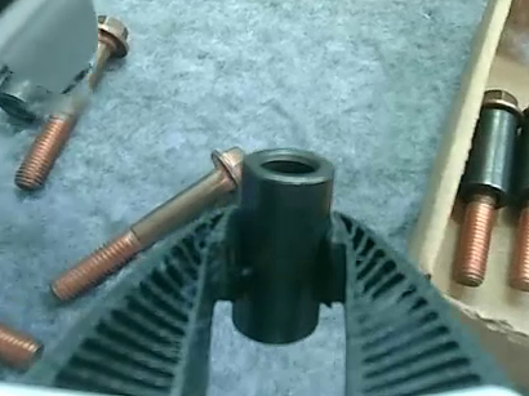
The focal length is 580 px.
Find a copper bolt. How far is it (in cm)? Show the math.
Position in the image: (178, 210)
Edges: (62, 300), (243, 155)
Apparent size = √((243 - 62)² + (300 - 155)²) = 232 px
True size ≈ 7.3 cm
Depth = focal length · true size / apparent size = 580 · 7.3 / 232 = 18.2 cm
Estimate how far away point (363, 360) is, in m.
0.084
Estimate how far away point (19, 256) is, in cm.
19.4
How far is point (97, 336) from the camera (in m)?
0.086
